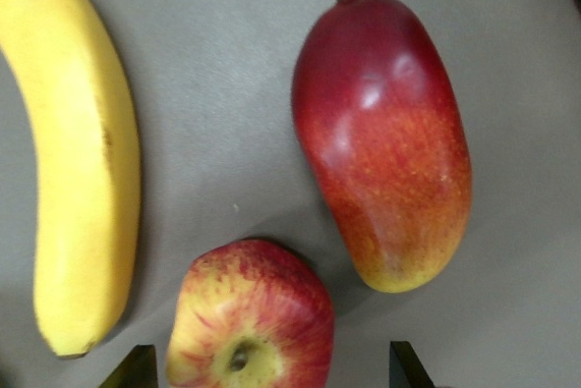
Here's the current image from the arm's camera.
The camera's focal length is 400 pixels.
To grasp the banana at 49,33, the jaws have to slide left.
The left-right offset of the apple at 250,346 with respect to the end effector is 8 millimeters left.
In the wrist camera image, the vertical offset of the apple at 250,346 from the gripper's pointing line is 12 millimeters up.
